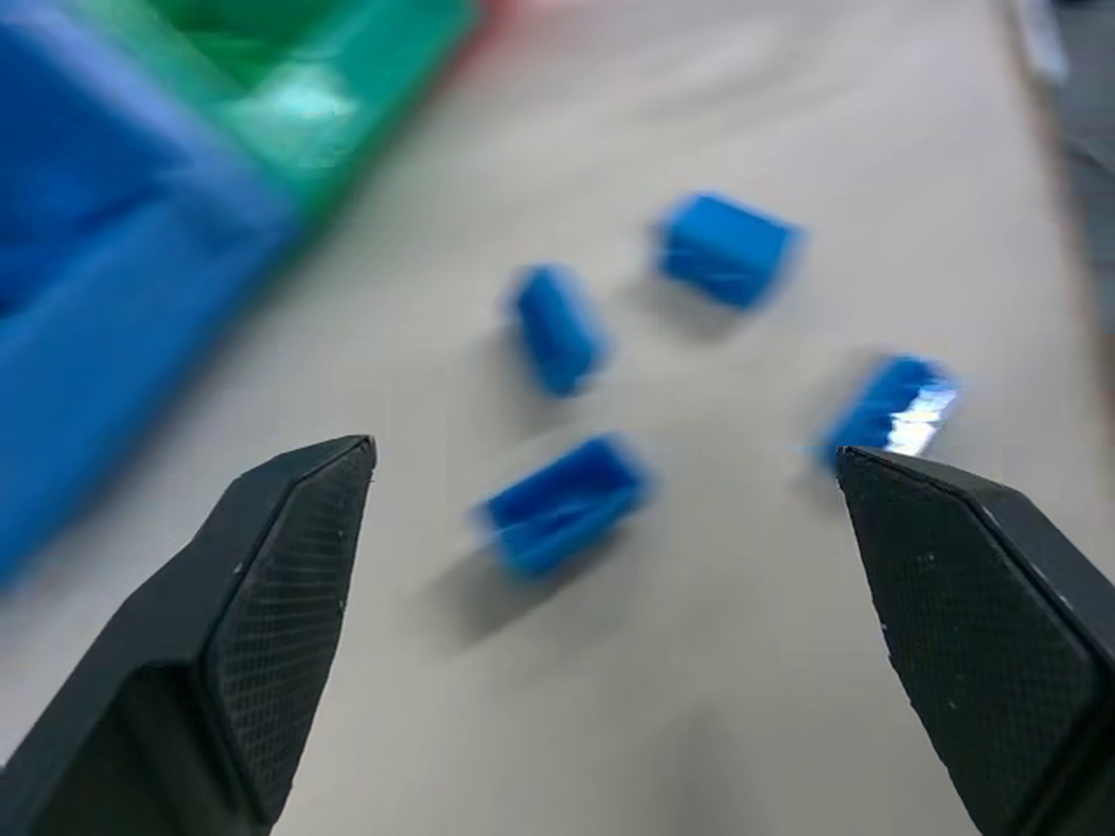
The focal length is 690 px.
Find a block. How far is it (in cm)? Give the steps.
Location: (563, 331)
Edge pixels: (523, 341), (595, 314)
Span in the image = sqrt((595 - 523)**2 + (341 - 314)**2) = 77 px
Actual span ~ 2.0 cm
Depth = focal length * actual span / span in the image = 690 * 2.0 / 77 = 17.9 cm
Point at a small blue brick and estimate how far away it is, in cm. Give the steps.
Location: (722, 248)
Edge pixels: (667, 219), (778, 274)
Span in the image = sqrt((778 - 667)**2 + (274 - 219)**2) = 124 px
Actual span ~ 3.4 cm
Depth = focal length * actual span / span in the image = 690 * 3.4 / 124 = 18.9 cm
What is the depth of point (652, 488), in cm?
15.0
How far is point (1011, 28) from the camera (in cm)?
25.1
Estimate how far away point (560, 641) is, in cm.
13.0
